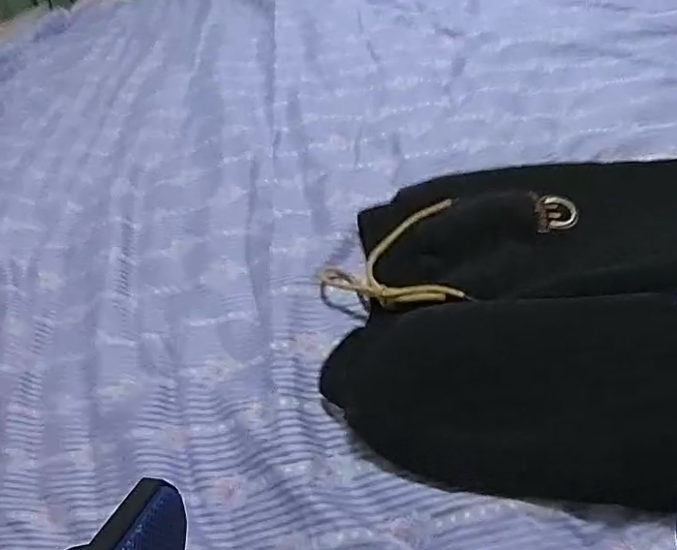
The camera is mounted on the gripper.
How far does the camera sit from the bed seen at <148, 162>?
about 65.7 cm

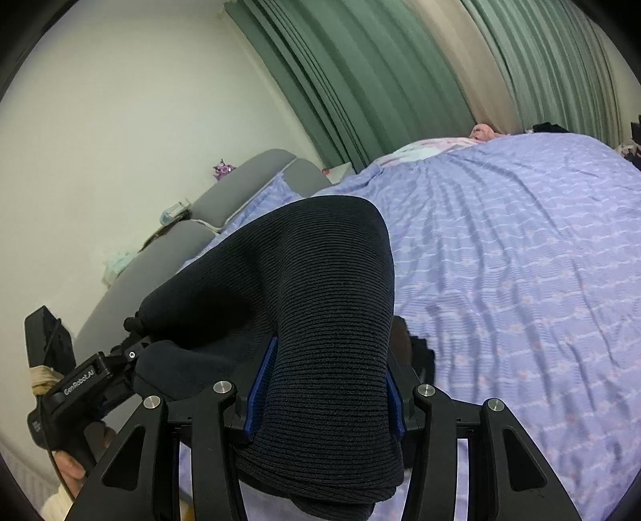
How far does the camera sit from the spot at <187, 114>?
about 110.0 cm

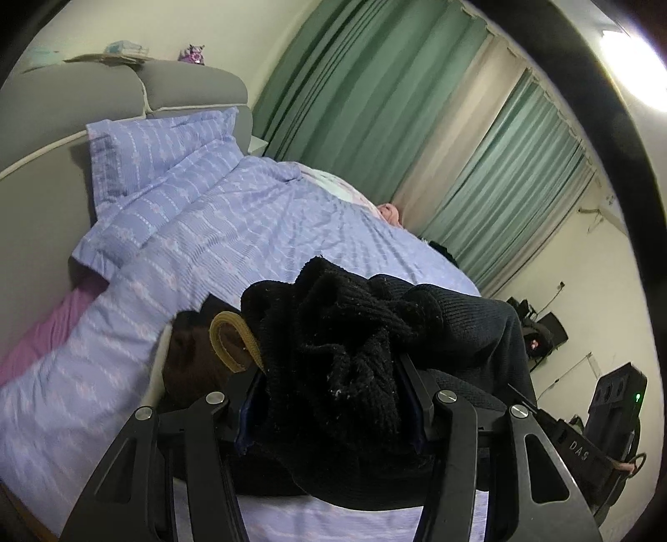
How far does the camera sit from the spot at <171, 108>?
about 56.3 cm

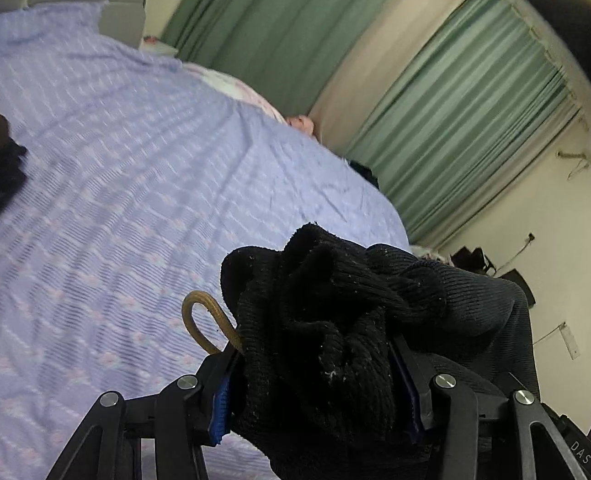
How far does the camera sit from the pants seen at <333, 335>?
about 8.4 cm

